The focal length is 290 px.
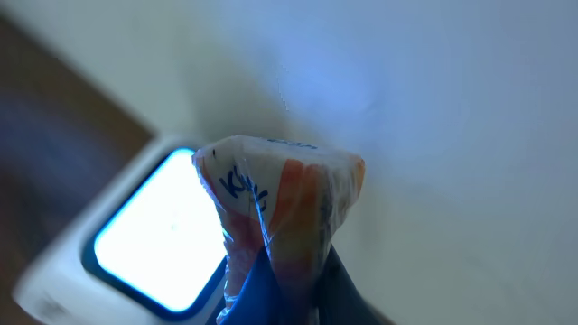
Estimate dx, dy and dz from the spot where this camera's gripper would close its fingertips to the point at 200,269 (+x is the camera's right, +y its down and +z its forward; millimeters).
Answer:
(-50, 28, 75)

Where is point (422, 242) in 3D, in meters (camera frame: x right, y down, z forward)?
(0.107, 0.064, 0.229)

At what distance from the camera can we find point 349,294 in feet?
0.206

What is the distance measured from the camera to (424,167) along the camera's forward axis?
0.186m

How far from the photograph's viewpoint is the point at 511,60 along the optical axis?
0.135 metres

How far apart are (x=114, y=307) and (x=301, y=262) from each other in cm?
12.1

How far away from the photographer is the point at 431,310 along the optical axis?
28.0 centimetres

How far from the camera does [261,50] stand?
0.179 meters

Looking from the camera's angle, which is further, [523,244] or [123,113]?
[123,113]

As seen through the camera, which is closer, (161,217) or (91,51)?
(161,217)

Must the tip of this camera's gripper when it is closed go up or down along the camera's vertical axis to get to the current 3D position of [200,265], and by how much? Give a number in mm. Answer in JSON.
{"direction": "down", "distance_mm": 26}

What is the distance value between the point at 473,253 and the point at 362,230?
3.21 inches

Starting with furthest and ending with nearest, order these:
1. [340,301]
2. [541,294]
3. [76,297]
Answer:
1. [541,294]
2. [76,297]
3. [340,301]

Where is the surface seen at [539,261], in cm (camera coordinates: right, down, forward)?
(17.3, 6.8, 19.8)

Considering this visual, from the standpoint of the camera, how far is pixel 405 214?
0.217 metres

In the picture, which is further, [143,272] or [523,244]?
[523,244]

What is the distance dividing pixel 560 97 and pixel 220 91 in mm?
192

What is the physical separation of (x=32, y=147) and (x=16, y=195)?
0.115ft

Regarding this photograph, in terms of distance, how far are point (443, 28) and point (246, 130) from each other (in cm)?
14.2

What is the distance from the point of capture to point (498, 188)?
17.6cm

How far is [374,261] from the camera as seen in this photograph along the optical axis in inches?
10.53

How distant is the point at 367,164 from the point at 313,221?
0.137m

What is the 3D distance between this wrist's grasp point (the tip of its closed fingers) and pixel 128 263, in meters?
0.100

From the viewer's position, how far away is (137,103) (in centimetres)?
25.1

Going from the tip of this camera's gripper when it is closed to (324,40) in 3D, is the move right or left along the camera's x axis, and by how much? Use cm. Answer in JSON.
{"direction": "right", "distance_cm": 2.1}

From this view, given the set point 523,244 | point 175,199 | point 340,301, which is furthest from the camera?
point 523,244

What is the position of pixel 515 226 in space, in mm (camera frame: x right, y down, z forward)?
(148, 42, 188)
